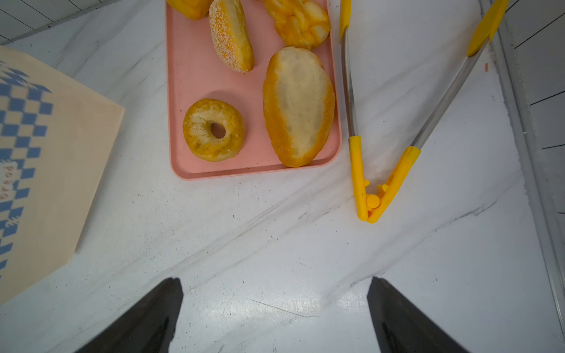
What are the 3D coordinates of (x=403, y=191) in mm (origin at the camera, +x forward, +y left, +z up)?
(264, -173, -19)

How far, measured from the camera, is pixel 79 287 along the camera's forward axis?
0.357 meters

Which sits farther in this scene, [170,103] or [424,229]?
[170,103]

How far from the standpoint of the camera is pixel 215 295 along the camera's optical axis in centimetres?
30.5

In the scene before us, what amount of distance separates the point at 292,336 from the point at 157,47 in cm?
49.6

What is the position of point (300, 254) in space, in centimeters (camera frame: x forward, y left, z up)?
(28.4, -3.7, -10.4)

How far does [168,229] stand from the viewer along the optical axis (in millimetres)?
328

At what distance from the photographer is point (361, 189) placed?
253mm

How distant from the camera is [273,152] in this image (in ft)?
0.984

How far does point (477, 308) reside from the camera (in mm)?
239

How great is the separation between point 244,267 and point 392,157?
259 millimetres

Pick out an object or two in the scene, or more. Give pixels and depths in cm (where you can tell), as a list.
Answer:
- braided loaf (297, 23): 28.0 cm
- bench (275, 244): 29.2 cm
- pink tray (195, 91): 33.1 cm
- big oval bun (297, 107): 23.4 cm
- seeded roll (230, 36): 26.4 cm
- ring (214, 129)

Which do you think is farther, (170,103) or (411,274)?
(170,103)

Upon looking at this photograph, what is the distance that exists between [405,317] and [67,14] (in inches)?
26.91

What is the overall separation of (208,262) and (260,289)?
0.299ft

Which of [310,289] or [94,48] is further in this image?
[94,48]

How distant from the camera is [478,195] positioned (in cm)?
24.7

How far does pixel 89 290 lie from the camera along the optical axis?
1.156 feet
